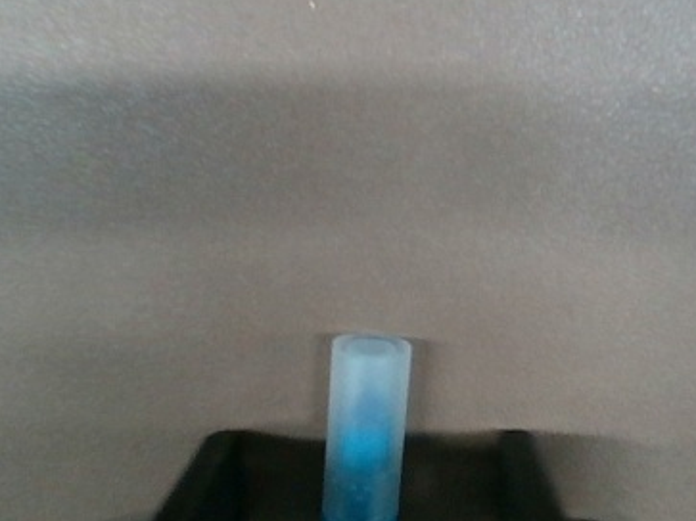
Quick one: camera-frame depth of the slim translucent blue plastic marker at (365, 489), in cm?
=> Roughly 14.4 cm.
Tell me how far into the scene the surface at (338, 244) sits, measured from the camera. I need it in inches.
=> Roughly 5.7 in.
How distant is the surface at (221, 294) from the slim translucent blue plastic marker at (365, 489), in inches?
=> Roughly 1.8 in.
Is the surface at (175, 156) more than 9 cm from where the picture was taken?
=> Yes.
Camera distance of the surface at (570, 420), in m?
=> Roughly 0.148 m.
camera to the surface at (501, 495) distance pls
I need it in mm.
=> Roughly 147 mm.
